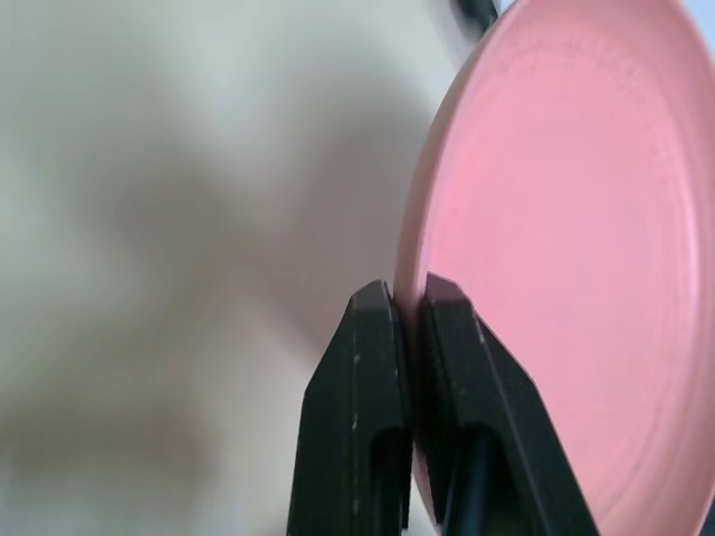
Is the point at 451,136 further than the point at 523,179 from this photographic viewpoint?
No

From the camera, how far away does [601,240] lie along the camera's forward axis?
166 millimetres

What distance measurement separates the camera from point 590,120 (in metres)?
0.156

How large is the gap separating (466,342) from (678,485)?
17.0 cm

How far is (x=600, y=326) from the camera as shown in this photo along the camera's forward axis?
16.7 centimetres

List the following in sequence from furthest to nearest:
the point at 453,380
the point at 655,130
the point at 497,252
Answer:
the point at 655,130, the point at 497,252, the point at 453,380

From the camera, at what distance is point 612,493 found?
6.50 inches

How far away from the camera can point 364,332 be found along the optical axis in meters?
0.072

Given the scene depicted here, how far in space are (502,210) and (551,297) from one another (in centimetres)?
3.8

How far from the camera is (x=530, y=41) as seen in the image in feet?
0.423

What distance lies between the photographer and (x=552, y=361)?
0.485 feet

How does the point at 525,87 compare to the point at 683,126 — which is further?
the point at 683,126

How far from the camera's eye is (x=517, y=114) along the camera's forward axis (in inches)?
5.27

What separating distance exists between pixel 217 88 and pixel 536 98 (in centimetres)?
13.4

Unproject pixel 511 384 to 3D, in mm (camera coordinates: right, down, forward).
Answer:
(23, 17, 64)

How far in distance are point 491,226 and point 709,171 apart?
0.131 meters

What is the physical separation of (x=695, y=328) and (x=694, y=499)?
72 millimetres

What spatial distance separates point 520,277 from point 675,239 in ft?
0.353

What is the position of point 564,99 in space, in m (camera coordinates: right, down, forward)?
(0.071, -0.056, 0.147)

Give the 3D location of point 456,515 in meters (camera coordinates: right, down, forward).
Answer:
(0.016, 0.038, 0.066)

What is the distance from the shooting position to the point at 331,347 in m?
0.070

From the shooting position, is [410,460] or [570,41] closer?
[410,460]

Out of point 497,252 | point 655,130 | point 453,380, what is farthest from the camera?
point 655,130
